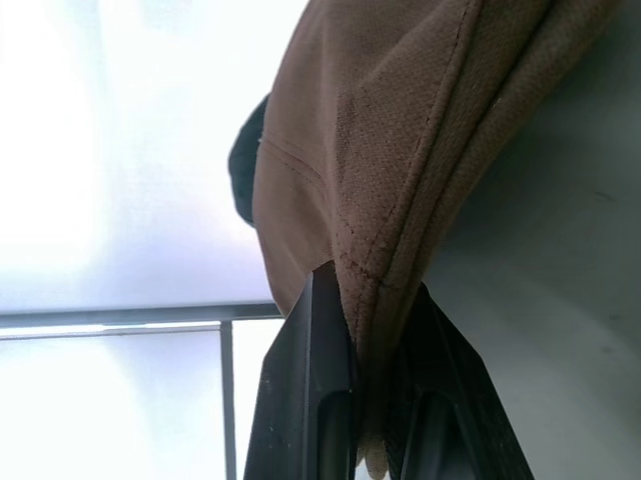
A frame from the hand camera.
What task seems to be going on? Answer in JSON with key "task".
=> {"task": "picking up or handling a piece of fabric"}
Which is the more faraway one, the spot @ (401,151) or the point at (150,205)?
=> the point at (150,205)
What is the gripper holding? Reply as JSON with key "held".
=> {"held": "brown stitched fabric item"}
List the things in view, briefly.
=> Brown stitched fabric, black gripper fingers, a dark rounded object, bright panels with a dark frame, a pale grey surface
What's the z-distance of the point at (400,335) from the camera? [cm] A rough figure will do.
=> about 7 cm
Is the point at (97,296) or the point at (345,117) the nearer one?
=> the point at (345,117)
